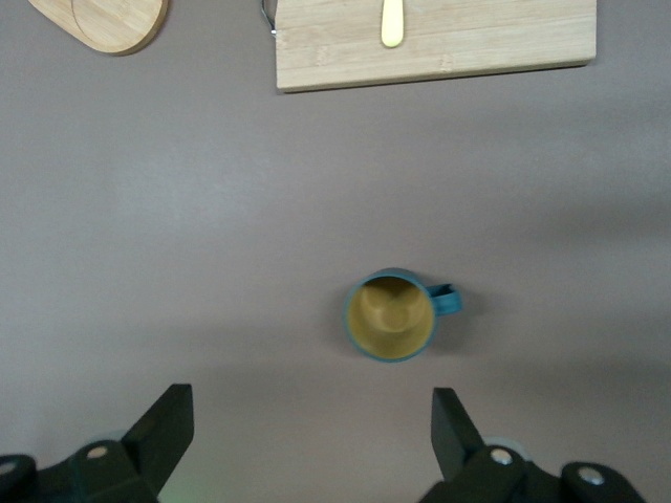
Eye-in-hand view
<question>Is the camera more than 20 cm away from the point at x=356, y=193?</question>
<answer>Yes.</answer>
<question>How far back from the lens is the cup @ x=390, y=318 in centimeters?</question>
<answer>44.5 cm.</answer>
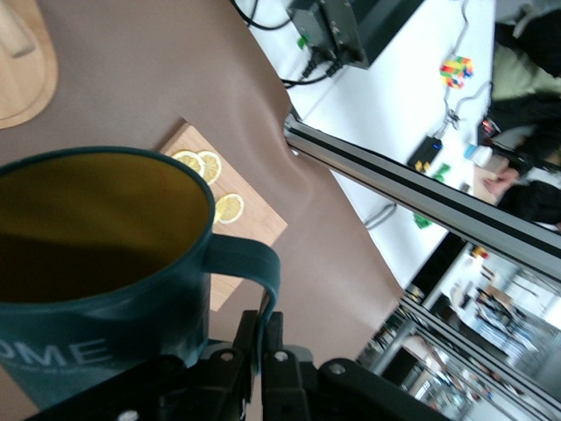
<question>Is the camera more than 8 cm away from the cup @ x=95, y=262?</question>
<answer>Yes.</answer>
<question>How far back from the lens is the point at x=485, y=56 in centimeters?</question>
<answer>104.3 cm.</answer>
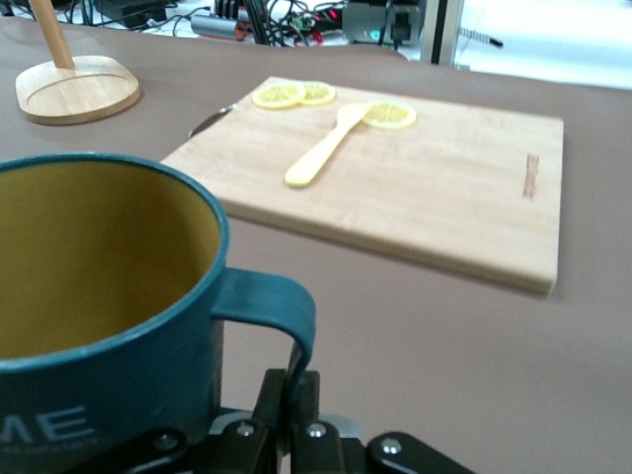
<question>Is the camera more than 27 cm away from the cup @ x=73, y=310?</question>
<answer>No.</answer>
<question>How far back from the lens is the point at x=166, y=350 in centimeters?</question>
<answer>9.5 cm.</answer>
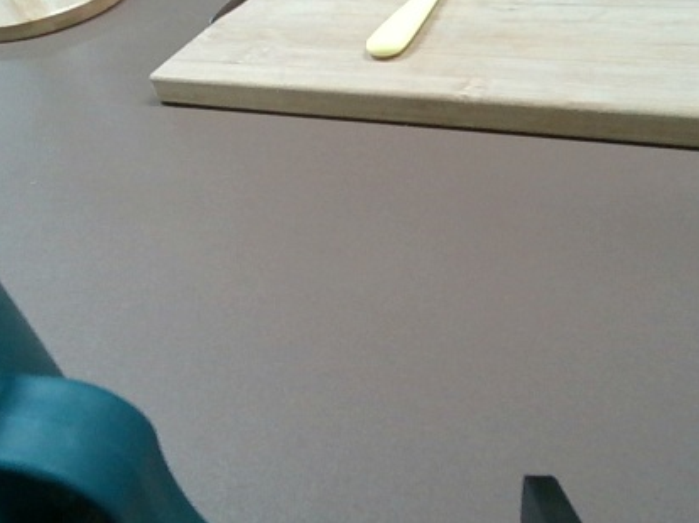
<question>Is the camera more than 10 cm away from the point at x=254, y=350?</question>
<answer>Yes.</answer>
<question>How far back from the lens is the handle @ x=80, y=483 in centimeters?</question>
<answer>10.4 cm.</answer>
